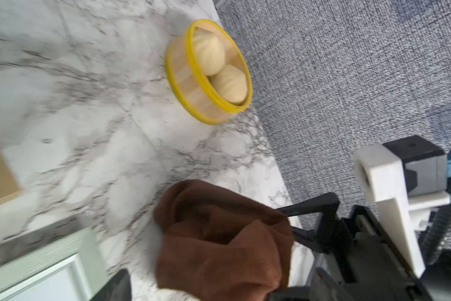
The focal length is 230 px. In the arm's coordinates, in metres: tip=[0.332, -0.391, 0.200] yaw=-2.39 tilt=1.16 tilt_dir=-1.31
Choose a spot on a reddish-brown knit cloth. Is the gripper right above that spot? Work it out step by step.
Reddish-brown knit cloth: pixel (223, 260)
Spot straight below the gripper: (68, 277)
Gap right in the image: about 0.070 m
Gap up in the image: about 0.011 m
Image right, in the arm's axes = (cos(yaw), sin(yaw)) = (cos(-2.39), sin(-2.39)) = (-0.731, -0.683)
Image up, in the arm's axes = (-sin(yaw), cos(yaw)) = (0.683, -0.731)
Move = gap right * image right + gap up * image up = 0.070 * (-0.731, -0.683) + 0.011 * (0.683, -0.731) = (-0.044, -0.056) m
Target = tip + move = (0.332, -0.391) + (-0.044, -0.056) = (0.288, -0.447) m
Length of the move = sqrt((-0.044)^2 + (-0.056)^2) = 0.071 m
Lined up (within 0.02 m)? 0.071 >= 0.02, so no
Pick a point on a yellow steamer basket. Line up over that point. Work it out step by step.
Yellow steamer basket: pixel (194, 90)
Spot straight below the gripper: (68, 277)
Gap right in the image: about 0.102 m
Gap up in the image: about 0.238 m
Image right, in the arm's axes = (cos(yaw), sin(yaw)) = (cos(-2.39), sin(-2.39)) = (-0.731, -0.683)
Image up, in the arm's axes = (-sin(yaw), cos(yaw)) = (0.683, -0.731)
Move = gap right * image right + gap up * image up = 0.102 * (-0.731, -0.683) + 0.238 * (0.683, -0.731) = (0.088, -0.244) m
Target = tip + move = (0.332, -0.391) + (0.088, -0.244) = (0.420, -0.635) m
Length of the move = sqrt(0.088^2 + (-0.244)^2) = 0.259 m
Already lined up (within 0.02 m)? 0.259 >= 0.02, so no
